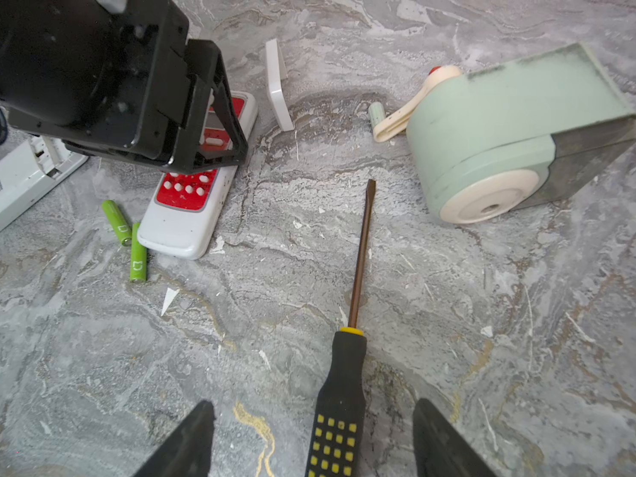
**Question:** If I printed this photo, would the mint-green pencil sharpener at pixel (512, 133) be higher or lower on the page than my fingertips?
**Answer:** Higher.

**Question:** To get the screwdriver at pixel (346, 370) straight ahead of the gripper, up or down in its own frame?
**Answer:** Down.

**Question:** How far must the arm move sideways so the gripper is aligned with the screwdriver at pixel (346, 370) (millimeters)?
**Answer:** Right: 20 mm.

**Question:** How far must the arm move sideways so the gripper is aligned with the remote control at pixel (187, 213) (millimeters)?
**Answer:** Left: 85 mm.

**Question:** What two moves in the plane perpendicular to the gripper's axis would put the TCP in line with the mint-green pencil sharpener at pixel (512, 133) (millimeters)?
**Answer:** Right: 95 mm, up: 74 mm.

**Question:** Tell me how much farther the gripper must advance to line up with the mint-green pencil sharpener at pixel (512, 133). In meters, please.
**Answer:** 0.079 m.

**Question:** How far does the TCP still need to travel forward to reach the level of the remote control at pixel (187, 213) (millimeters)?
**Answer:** 133 mm.

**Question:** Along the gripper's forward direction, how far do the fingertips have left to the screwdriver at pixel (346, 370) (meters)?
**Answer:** 0.048 m.

